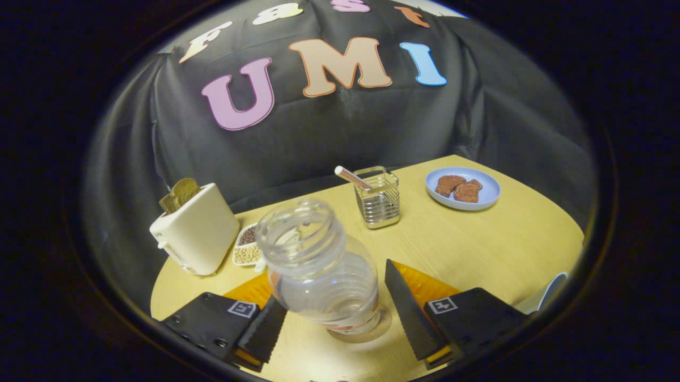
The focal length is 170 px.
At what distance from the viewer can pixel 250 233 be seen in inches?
13.00

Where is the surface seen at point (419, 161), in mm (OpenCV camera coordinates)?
(317, -179, 678)

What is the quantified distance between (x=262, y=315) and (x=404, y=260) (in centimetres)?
21.5

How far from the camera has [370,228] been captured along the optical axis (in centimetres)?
30.3

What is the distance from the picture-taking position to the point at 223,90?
0.37m

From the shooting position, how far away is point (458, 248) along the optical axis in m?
0.23

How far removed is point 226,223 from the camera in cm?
33.3

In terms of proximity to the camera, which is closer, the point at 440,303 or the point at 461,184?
the point at 440,303

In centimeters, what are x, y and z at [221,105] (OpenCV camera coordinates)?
(-42.7, -36.8, 40.2)

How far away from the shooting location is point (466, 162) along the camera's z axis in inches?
20.46

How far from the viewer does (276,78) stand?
1.347 feet

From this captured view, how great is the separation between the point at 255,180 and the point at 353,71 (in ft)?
1.87

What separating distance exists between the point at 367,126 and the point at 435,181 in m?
0.33

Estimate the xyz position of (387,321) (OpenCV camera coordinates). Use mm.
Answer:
(49, 166, 150)

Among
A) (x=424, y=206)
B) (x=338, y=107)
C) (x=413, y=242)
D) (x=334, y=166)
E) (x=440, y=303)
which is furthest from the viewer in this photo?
(x=334, y=166)

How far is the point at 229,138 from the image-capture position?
0.47m

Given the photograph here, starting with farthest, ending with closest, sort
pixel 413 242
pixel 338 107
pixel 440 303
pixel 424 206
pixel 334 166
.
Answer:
pixel 334 166
pixel 338 107
pixel 424 206
pixel 413 242
pixel 440 303

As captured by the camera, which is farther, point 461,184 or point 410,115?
point 410,115

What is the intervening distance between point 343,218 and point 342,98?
0.46 meters

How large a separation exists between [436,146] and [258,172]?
732 mm

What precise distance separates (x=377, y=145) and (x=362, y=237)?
1.481 feet

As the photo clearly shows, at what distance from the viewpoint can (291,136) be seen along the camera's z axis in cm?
52.8
